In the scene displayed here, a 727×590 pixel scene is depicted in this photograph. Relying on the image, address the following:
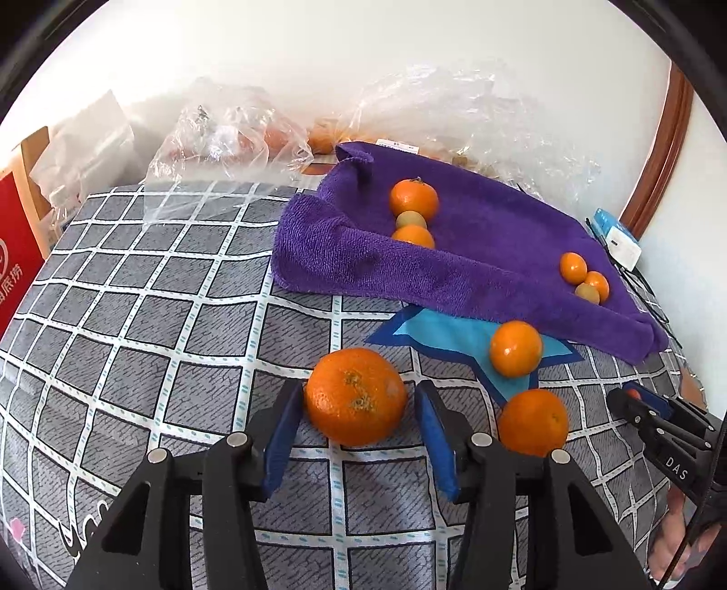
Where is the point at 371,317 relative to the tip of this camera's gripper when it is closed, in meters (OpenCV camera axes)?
(0.008, -0.033, 0.027)

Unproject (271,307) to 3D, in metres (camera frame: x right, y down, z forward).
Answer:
(-0.046, -0.004, 0.143)

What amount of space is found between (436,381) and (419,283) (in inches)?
2.23

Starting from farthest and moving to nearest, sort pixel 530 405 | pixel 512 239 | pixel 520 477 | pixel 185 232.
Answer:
1. pixel 512 239
2. pixel 185 232
3. pixel 530 405
4. pixel 520 477

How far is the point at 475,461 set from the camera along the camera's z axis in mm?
68

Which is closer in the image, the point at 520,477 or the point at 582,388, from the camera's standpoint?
the point at 520,477

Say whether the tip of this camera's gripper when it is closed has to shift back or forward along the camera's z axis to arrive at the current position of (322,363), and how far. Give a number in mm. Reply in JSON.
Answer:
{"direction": "back", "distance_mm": 21}

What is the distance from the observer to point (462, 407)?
0.425 ft

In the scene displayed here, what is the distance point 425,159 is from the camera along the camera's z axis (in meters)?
0.280

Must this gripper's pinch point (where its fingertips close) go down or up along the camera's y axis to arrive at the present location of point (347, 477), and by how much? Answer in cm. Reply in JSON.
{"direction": "down", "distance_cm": 3.1}

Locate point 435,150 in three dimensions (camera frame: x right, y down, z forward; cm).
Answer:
(10.6, -23.0, 33.0)

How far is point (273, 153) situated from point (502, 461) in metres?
0.284

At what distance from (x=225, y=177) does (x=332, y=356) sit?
216mm

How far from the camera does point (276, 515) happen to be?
0.273 ft

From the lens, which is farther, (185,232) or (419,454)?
(185,232)

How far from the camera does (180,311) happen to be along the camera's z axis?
0.136m

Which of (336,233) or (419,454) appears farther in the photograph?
(336,233)

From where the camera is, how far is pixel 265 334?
133 millimetres

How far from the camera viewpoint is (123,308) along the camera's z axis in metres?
0.127

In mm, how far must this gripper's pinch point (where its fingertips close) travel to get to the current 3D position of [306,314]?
49

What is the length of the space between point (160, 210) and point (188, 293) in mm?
113

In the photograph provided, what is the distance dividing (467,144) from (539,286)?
0.307m

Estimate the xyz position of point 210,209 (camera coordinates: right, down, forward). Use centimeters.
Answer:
(-12.4, -8.8, 19.7)

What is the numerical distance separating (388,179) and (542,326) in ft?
0.703

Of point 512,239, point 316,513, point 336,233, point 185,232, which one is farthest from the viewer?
point 512,239

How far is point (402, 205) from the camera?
21.0 cm

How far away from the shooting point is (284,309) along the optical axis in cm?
14.6
